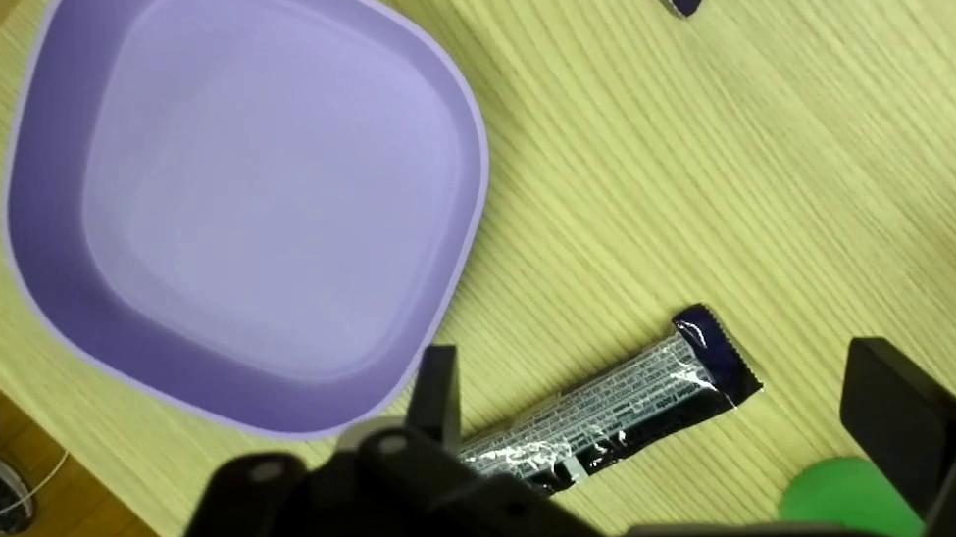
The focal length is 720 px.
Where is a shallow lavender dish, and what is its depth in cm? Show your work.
Pixel: (275, 181)
Edges: (17, 100), (462, 268)
Size in pixels = sqrt((462 - 17)^2 + (268 - 100)^2) = 476 px
Physical size: about 18.4 cm
Depth = focal length * physical size / size in pixels = 720 * 18.4 / 476 = 27.8 cm
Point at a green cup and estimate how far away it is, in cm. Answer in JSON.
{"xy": [849, 498], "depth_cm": 27.7}
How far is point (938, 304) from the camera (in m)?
0.297
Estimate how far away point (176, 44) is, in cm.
29.5
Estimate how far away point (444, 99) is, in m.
0.288
